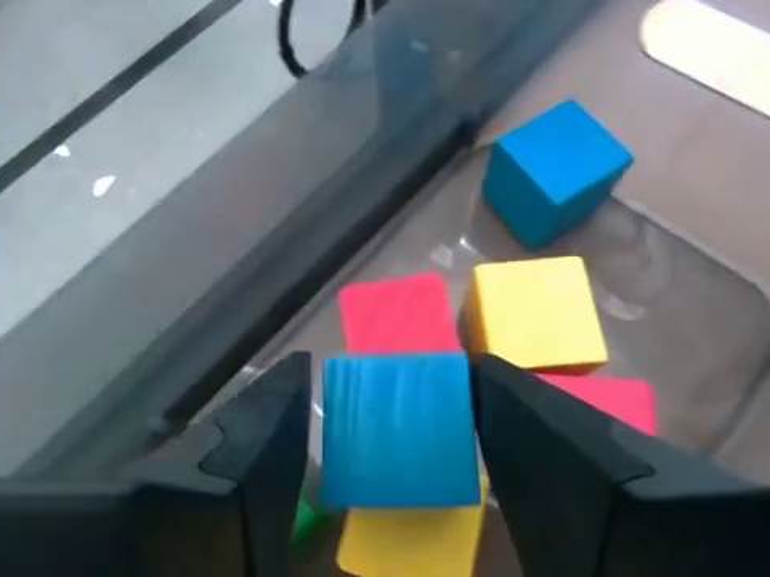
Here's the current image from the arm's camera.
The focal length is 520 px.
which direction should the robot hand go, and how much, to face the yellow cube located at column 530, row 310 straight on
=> Relative to where the gripper currently aims, the yellow cube located at column 530, row 310 lies 1.5 inches to the right and 0.2 inches up.
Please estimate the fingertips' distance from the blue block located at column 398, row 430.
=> The gap from the gripper tips to the blue block located at column 398, row 430 is around 0.4 inches.
